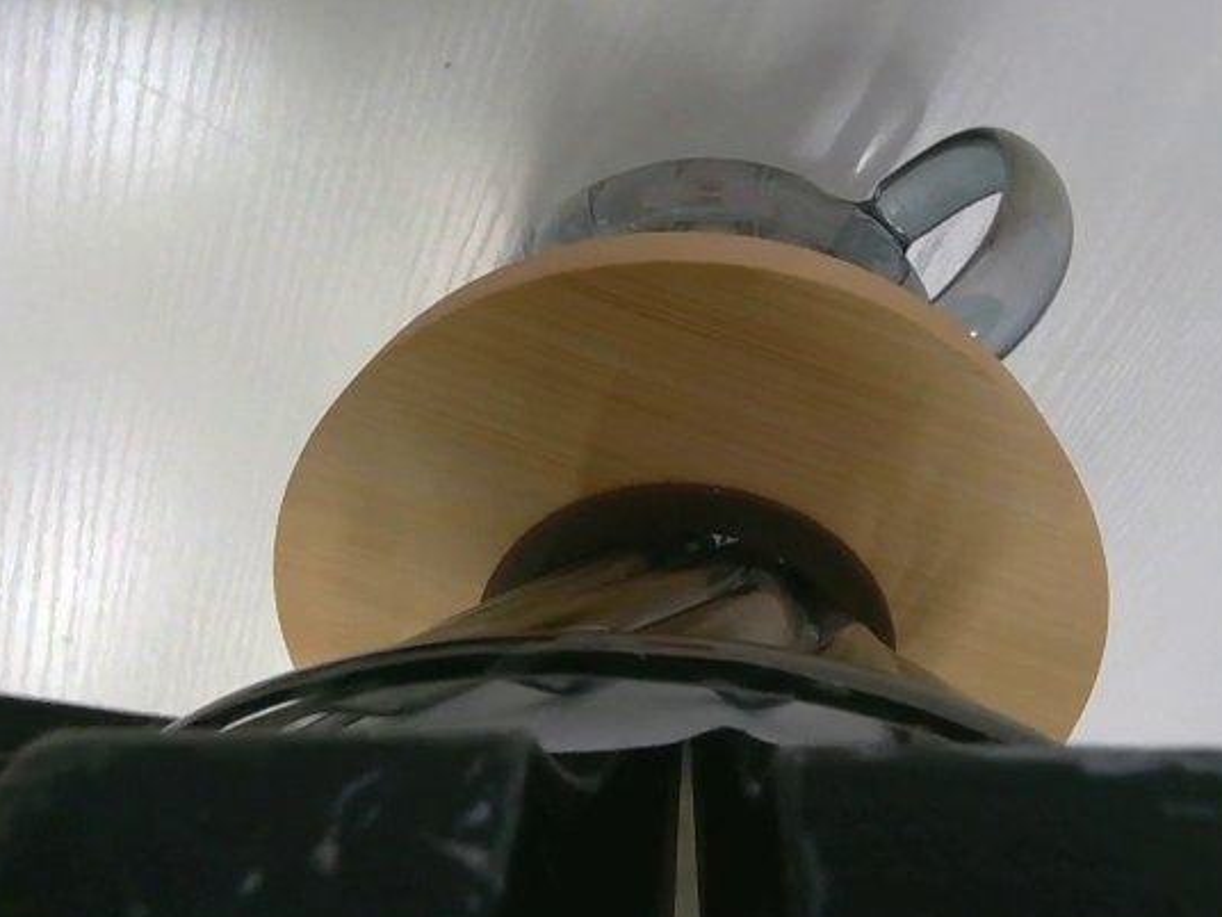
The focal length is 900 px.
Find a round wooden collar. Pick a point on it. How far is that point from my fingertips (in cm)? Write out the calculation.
Where the fingertips would meet: at (684, 562), depth ≈ 14.9 cm
Round wooden collar: at (760, 366), depth ≈ 10.8 cm
Forward = object depth − fingertip depth = 10.8 − 14.9 = -4.1 cm
Right of the fingertips ≈ 1.0 cm
Down from the fingertips ≈ -2.9 cm
Straight-line distance = √(forward² + right² + down²) = √((-4.1)² + 1.0² + (-2.9)²) = 5.1 cm
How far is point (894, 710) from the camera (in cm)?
8.0
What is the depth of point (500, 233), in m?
0.209
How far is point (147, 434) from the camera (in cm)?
23.0
